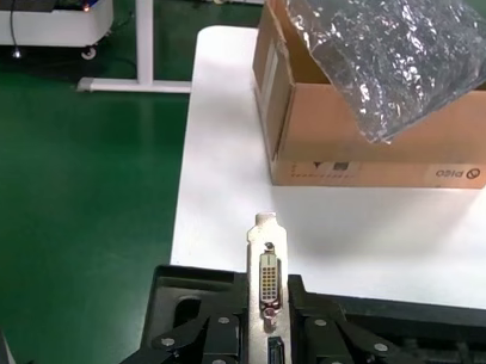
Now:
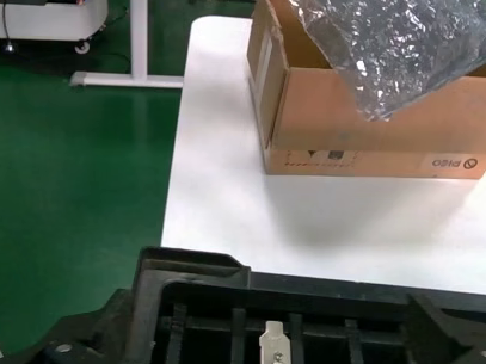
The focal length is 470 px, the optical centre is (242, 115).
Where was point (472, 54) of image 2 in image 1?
[472, 74]
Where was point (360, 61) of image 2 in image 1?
[363, 84]
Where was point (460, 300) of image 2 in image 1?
[461, 314]
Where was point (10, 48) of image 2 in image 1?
[17, 54]
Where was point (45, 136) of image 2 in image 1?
[53, 142]
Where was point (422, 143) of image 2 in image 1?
[425, 155]
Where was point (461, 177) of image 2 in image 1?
[464, 186]
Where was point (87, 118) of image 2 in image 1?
[94, 124]
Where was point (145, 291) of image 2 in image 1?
[159, 309]
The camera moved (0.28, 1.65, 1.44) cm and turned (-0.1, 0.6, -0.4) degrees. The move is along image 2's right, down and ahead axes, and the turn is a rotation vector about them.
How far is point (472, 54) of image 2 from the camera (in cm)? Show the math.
In image 1: (472, 74)
Lens distortion: small
Without the rotation = (472, 74) rotated by (0.1, -0.6, 0.4) degrees = (466, 75)
Shift in y = 75 - 54 = 21 px
Pixels from centre = 75 - 115 = -40 px
Depth = (focal length × move down - pixels from centre × move ahead) / shift = (470 × 1.65 - (-40) × 1.44) / 21 = (775.5 - (-57.6)) / 21 = 833.1 / 21 = 39.7 cm
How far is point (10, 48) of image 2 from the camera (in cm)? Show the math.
In image 1: (17, 54)
Lens distortion: small
Without the rotation = (17, 54) rotated by (0.1, -0.6, 0.4) degrees = (11, 51)
Shift in y = 51 - 48 = 3 px, too small to triangulate
Depth by eye ≈ 196.3 cm
